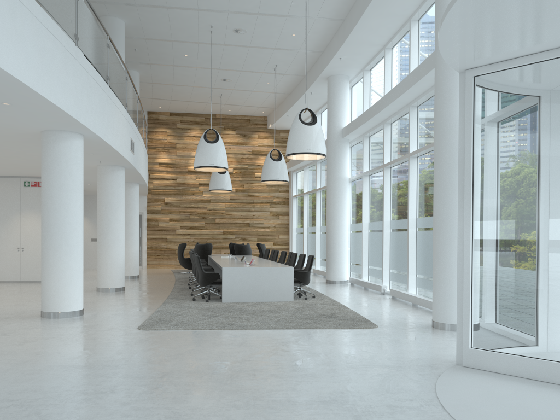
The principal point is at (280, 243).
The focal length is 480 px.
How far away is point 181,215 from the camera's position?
20.9 metres

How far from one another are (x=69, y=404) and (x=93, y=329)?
10.9 feet

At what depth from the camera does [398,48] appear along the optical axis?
38.0 feet

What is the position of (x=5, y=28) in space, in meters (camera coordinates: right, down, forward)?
(-2.90, -2.27, 5.12)

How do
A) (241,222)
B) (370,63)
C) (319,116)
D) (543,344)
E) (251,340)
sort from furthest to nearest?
(241,222) > (319,116) > (370,63) > (251,340) > (543,344)

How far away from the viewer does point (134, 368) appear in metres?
4.97

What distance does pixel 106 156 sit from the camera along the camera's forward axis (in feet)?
34.5

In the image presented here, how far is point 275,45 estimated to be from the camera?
13463 mm

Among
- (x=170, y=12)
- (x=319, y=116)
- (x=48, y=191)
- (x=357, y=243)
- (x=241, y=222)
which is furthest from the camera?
(x=241, y=222)

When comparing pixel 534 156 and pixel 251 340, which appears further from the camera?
pixel 251 340

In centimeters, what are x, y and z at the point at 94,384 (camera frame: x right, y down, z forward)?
(-170, 129, 443)

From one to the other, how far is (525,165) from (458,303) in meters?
1.56

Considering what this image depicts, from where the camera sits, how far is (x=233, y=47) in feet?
44.8

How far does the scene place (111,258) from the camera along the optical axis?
11827 millimetres

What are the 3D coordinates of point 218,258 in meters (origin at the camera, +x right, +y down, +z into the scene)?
(-1.80, 0.43, 14.20)

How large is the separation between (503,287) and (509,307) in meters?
0.21

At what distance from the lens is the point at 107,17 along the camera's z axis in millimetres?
11729

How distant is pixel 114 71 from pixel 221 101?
9632mm

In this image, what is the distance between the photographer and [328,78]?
14453mm

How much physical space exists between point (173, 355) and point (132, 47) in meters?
11.1

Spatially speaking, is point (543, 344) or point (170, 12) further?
point (170, 12)

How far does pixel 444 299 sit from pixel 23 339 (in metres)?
5.85

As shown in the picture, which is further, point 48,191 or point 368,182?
point 368,182
